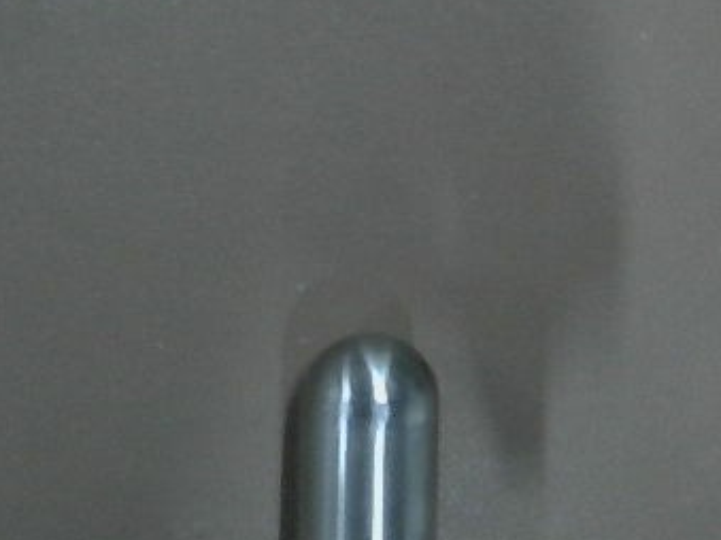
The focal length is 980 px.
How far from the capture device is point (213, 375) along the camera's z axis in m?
0.186

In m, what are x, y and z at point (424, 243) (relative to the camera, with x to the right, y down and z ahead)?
(0.012, -0.005, 0.186)

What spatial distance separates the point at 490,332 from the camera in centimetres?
19.1

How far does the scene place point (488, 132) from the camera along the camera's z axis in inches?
7.26

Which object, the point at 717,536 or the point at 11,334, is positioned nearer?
the point at 11,334

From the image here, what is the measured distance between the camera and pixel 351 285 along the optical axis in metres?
0.186

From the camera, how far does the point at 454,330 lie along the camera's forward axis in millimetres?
190

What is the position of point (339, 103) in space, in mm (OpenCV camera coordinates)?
(-4, -31, 179)

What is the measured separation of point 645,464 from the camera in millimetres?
201

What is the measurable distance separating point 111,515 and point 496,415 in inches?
2.97

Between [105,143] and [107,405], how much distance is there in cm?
4.9

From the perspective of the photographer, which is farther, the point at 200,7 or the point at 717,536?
the point at 717,536

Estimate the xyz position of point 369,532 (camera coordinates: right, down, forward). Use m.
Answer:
(0.001, 0.045, 0.175)

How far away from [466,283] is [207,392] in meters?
0.053

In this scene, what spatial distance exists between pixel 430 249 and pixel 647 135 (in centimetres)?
4.7

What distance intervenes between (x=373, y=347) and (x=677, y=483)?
0.237ft

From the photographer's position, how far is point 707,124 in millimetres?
190

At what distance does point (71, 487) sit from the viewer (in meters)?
0.186

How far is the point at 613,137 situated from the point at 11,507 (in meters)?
0.133

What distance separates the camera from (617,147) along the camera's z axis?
18.8 cm
